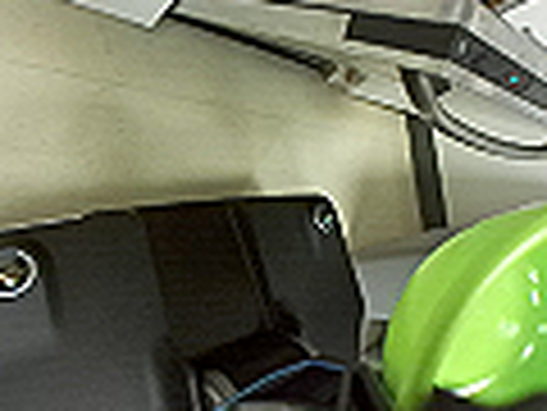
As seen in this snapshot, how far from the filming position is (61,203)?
0.838 m

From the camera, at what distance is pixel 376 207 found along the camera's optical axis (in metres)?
1.422

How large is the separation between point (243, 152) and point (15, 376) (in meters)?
0.728

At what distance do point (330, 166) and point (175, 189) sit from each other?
0.536 metres

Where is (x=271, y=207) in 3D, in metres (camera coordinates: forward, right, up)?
(0.776, -0.003, -0.004)

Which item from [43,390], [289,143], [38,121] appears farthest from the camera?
[289,143]

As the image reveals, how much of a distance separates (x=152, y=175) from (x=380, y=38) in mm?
626

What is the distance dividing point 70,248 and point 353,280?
524 millimetres

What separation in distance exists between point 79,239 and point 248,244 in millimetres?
275

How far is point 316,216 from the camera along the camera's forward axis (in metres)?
0.827

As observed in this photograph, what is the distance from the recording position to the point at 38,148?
2.723 feet

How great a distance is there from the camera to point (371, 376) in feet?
0.585

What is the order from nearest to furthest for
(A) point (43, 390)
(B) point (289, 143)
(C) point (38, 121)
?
(A) point (43, 390) → (C) point (38, 121) → (B) point (289, 143)

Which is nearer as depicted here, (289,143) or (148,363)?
(148,363)

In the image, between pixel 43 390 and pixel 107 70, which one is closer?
pixel 43 390

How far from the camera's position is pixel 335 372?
544 mm

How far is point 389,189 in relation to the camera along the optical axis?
4.891 ft

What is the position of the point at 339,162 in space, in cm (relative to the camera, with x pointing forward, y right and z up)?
(134.0, 21.8, 14.2)

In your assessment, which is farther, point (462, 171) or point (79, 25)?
point (462, 171)

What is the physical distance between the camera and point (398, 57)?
1.548ft

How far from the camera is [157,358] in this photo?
0.570 metres

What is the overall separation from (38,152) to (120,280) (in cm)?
39.9

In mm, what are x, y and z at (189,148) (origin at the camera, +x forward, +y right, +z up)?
(1011, -199, 136)
